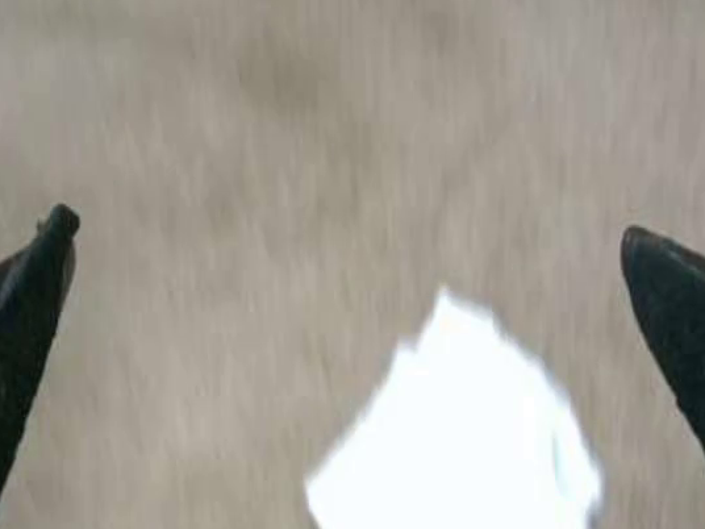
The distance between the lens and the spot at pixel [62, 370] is 32.1 centimetres.
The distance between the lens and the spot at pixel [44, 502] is 29.0 centimetres.
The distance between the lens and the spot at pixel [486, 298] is 37.1 centimetres.
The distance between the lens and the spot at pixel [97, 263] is 35.6 centimetres.
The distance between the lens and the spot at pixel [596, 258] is 39.1 centimetres.
